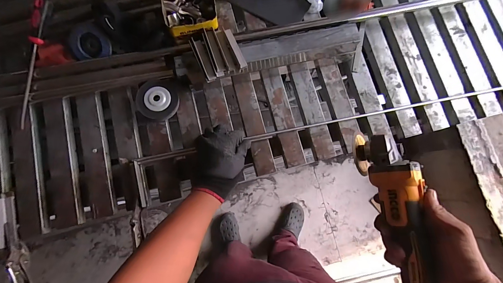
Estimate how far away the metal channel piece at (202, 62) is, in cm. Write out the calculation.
Endpoints: (191, 38), (210, 81)
Real size ~ 10.7 cm
Apparent size = sqrt((210 - 191)**2 + (81 - 38)**2) = 47 px
Focal length ~ 240 px
Distance = focal length * real size / apparent size = 240 * 10.7 / 47 = 54.6 cm
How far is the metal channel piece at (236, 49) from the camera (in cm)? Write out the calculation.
Endpoints: (225, 29), (243, 68)
Real size ~ 9.9 cm
Apparent size = sqrt((243 - 225)**2 + (68 - 29)**2) = 43 px
Distance = focal length * real size / apparent size = 240 * 9.9 / 43 = 55.3 cm
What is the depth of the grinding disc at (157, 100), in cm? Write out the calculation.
Endpoints: (135, 100), (179, 100)
Real size ~ 10.4 cm
Apparent size = 179 - 135 = 44 px
Distance = focal length * real size / apparent size = 240 * 10.4 / 44 = 56.7 cm
